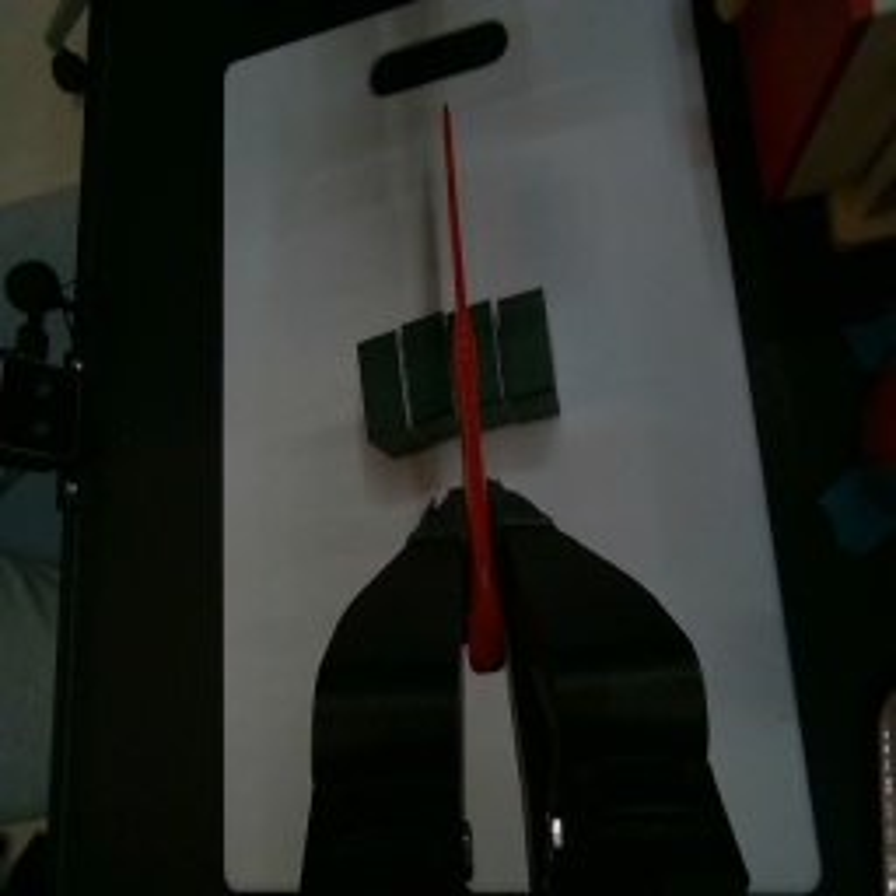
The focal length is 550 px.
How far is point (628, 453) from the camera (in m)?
0.251
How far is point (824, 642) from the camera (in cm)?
22.4
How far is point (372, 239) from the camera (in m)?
0.297
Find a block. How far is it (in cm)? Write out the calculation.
Pixel: (523, 337)
Opposite edges: (503, 360), (552, 353)
Span in the image = sqrt((552 - 503)**2 + (360 - 353)**2) = 49 px
True span ~ 2.0 cm
Distance from the camera = focal length * true span / span in the image = 550 * 2.0 / 49 = 22.4 cm
